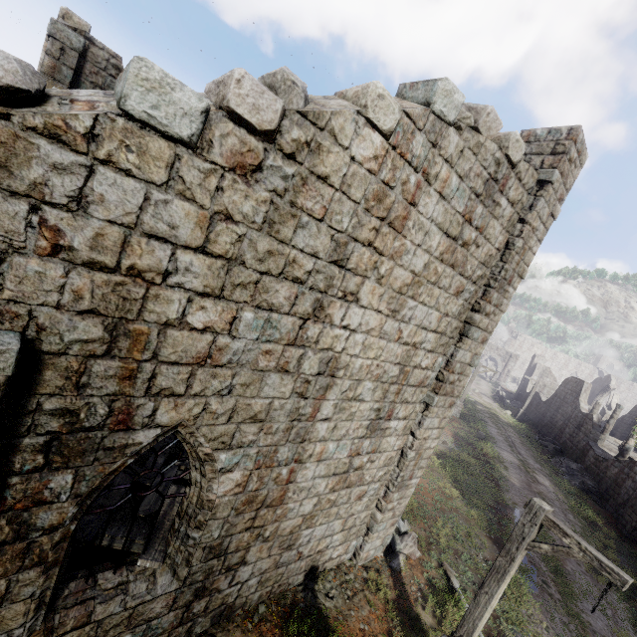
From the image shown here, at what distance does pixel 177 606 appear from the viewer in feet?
18.6

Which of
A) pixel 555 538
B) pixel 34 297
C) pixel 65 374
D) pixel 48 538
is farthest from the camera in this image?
pixel 555 538

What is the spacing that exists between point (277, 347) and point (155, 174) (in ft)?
8.99

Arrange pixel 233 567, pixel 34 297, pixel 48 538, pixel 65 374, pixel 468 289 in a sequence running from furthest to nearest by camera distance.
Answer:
pixel 468 289 → pixel 233 567 → pixel 48 538 → pixel 65 374 → pixel 34 297

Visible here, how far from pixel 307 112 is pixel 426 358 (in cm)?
594

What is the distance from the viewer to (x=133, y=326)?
11.5 ft

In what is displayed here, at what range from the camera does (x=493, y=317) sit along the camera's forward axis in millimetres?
8383

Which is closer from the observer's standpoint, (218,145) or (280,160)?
(218,145)

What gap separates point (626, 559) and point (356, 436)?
17.7 m

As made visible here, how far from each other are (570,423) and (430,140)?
33457mm

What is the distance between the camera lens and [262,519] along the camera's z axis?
20.3ft

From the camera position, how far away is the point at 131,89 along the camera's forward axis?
8.97 feet

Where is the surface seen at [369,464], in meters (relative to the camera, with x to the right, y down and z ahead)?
(1.28, 3.64, 7.94)

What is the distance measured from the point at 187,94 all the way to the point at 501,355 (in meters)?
60.3

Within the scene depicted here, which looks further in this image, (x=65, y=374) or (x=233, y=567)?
(x=233, y=567)

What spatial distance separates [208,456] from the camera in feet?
16.1

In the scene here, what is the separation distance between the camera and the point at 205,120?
317 centimetres

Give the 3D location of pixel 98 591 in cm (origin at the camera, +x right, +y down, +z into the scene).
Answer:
(-334, 414, 483)

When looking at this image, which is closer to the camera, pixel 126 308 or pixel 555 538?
pixel 126 308

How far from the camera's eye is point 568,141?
7.22 m

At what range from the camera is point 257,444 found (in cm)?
542

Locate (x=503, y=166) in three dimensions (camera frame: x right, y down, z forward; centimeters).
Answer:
(377, -310, 651)

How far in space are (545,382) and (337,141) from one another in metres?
51.1
